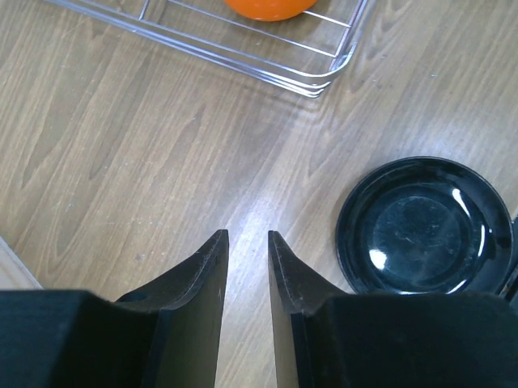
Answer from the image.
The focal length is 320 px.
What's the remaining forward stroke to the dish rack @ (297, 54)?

About 9.1 in.

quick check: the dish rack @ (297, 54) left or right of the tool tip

Right.

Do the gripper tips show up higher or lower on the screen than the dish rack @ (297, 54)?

Lower.

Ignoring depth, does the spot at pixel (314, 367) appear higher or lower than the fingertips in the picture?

Lower.

